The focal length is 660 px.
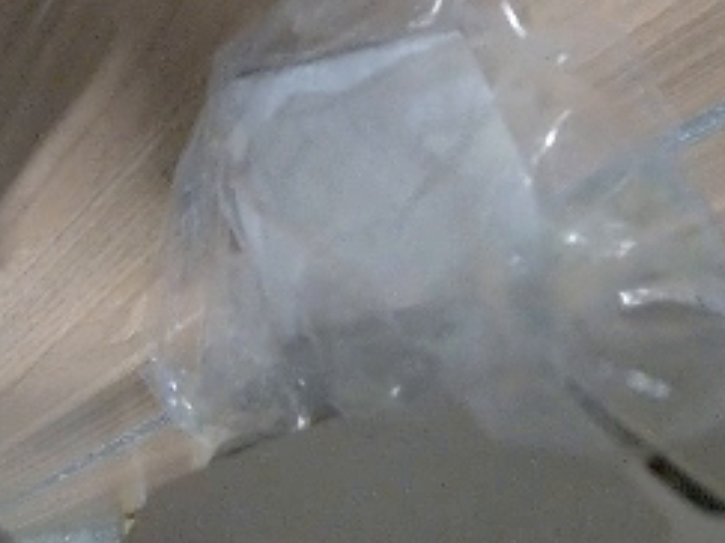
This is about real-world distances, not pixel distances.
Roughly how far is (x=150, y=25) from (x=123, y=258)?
93mm

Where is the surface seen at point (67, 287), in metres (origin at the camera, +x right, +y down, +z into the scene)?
(-0.095, 0.005, 0.199)

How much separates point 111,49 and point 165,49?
1.0cm

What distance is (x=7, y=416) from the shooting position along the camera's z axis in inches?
12.07

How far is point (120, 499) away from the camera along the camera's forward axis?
2.237 feet

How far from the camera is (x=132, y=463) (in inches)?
19.89

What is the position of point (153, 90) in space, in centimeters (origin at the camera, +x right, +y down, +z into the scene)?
(-4.3, -3.4, 13.0)

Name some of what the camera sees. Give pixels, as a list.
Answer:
- plastic wrap (499, 275)
- small box (353, 204)

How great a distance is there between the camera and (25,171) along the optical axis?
0.457ft

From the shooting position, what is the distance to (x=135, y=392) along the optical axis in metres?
0.329

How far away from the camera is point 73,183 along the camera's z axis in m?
0.149

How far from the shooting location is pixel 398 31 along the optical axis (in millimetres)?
118

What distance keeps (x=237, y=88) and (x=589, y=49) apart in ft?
0.274

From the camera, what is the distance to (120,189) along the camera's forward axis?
0.158 m
